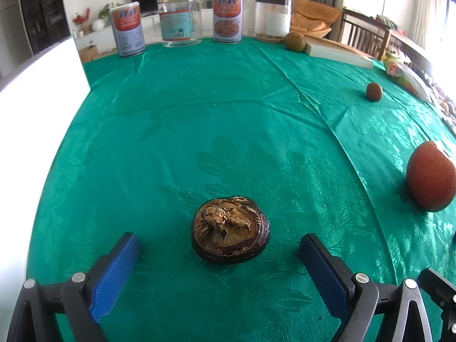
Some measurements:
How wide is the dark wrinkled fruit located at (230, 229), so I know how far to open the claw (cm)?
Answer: 3.9 cm
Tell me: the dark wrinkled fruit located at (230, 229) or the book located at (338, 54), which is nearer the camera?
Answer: the dark wrinkled fruit
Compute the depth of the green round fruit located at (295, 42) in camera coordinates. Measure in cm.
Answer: 31.5 cm
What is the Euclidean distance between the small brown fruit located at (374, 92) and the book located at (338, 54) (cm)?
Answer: 18.2 cm
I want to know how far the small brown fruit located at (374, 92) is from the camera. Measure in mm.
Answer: 213 mm
